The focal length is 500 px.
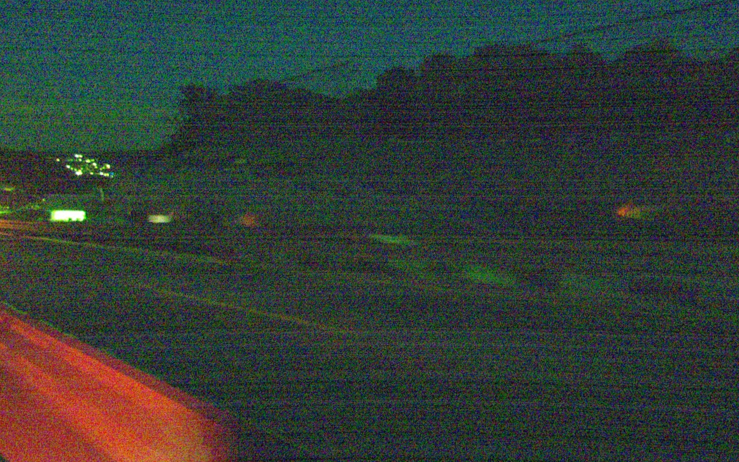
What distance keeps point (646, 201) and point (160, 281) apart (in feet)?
187

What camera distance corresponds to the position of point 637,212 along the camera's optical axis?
180ft

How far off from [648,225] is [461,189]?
2857cm

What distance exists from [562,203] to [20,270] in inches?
2310

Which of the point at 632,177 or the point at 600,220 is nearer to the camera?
the point at 600,220

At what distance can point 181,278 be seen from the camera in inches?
454

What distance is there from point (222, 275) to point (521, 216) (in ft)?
180

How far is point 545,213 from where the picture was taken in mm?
61641

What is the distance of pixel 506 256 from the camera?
8.88 m

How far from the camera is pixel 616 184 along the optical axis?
6158 cm

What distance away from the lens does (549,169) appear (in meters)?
76.7

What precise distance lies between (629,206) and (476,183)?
24.4 meters

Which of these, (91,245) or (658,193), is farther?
(658,193)

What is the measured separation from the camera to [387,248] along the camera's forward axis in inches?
426

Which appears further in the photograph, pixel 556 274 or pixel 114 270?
pixel 114 270

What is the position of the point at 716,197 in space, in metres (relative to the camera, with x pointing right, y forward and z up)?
(37.04, 52.42, 3.47)

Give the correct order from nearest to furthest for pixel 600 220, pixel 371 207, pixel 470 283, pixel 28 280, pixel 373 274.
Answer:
pixel 470 283, pixel 373 274, pixel 28 280, pixel 600 220, pixel 371 207

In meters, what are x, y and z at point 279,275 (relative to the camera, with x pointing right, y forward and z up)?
(-2.06, 11.86, -0.99)

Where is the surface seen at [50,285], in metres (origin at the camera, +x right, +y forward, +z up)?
(-6.60, 10.79, -1.09)

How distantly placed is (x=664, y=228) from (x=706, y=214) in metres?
4.29

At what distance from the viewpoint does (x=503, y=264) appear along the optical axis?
8925 millimetres

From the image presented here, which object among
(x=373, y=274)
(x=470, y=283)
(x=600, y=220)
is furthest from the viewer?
(x=600, y=220)

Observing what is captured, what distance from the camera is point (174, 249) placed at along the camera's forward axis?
1917 cm
